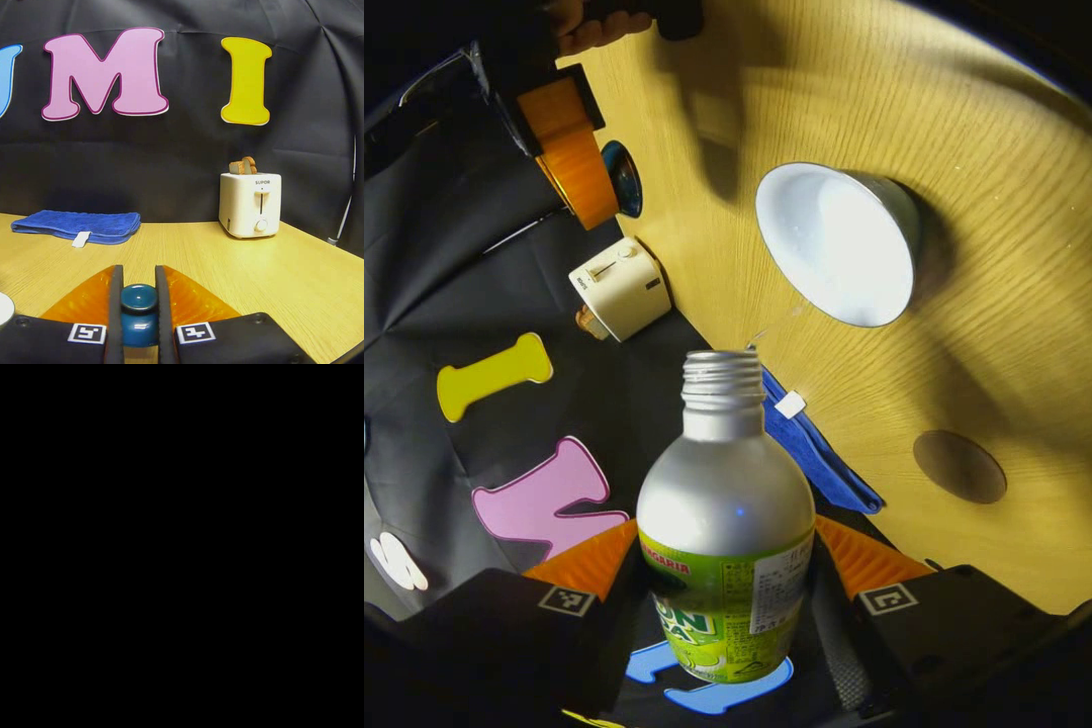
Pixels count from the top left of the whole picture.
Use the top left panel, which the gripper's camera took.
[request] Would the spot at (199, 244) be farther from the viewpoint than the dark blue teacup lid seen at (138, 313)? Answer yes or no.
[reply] yes
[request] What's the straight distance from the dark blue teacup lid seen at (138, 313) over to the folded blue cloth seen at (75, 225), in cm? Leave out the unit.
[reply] 53.7
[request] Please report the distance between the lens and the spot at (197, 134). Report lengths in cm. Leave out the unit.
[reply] 63.8
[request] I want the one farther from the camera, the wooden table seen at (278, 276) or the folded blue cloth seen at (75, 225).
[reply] folded blue cloth
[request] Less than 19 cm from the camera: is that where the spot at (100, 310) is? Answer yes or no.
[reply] yes
